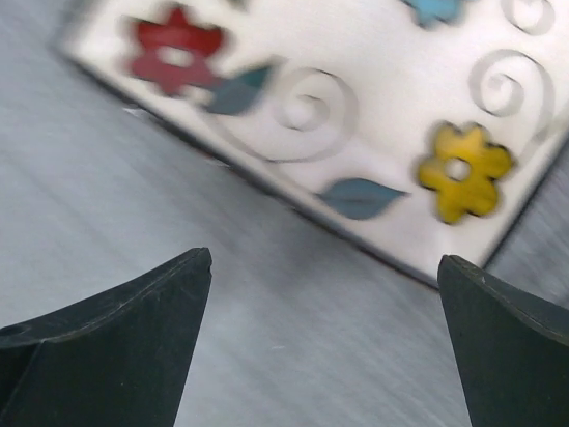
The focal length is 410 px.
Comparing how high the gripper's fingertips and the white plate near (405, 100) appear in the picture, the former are lower.
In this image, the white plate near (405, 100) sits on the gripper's right.
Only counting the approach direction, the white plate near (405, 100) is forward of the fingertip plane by 9 cm.
